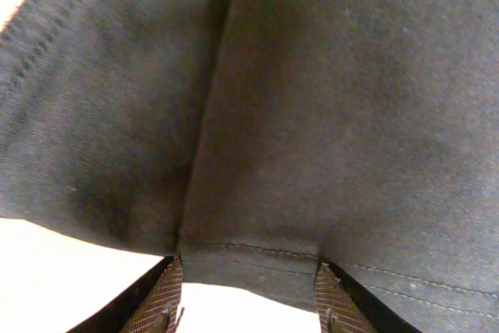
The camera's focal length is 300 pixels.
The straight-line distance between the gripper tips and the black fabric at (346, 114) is 6.1 cm.
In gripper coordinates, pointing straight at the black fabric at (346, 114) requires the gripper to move up.
